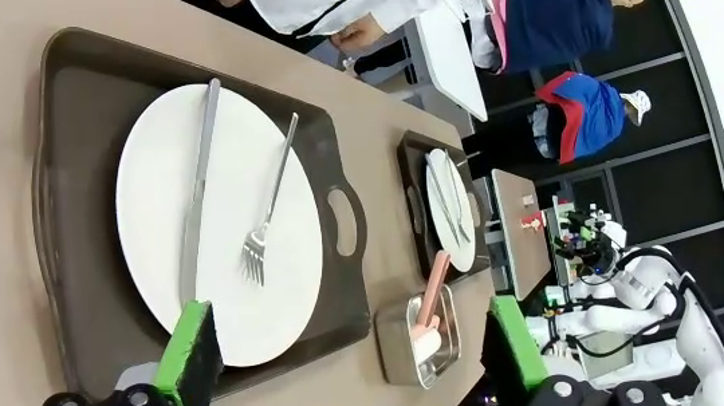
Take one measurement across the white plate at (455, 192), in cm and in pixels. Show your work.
Real size ≈ 25.8 cm
Edge pixels: (437, 149), (463, 271)
Size in the image = √((463 - 437)² + (271 - 149)²) = 125 px
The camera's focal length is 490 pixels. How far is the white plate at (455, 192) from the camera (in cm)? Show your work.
Distance = focal length × real size / size in the image = 490 × 25.8 / 125 = 101.1 cm
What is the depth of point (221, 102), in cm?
45.1
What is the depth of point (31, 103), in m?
0.30
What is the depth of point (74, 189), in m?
0.32
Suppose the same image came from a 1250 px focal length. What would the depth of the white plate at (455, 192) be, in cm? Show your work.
Distance = focal length × real size / size in the image = 1250 × 25.8 / 125 = 258.0 cm
